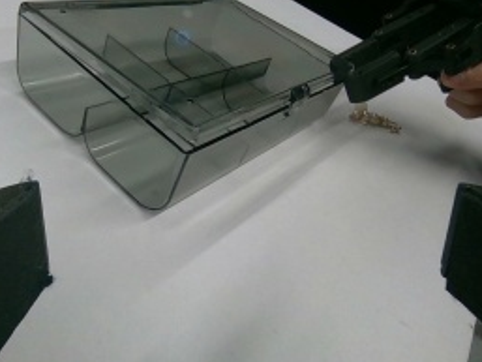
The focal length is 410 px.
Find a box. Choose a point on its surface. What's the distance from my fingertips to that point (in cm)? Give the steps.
Where the fingertips would meet: pixel (242, 196), depth ≈ 11.4 cm
Box: pixel (201, 102), depth ≈ 27.6 cm
Ahead = object depth - fingertip depth = 27.6 - 11.4 = 16.2 cm
Right of the fingertips ≈ -1.4 cm
Down from the fingertips ≈ -5.3 cm
Distance = √(ahead² + right² + down²) = √(16.2² + (-1.4)² + (-5.3)²) = 17.1 cm
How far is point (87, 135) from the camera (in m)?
0.204
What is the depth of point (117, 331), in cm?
14.9
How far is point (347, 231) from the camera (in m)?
0.237
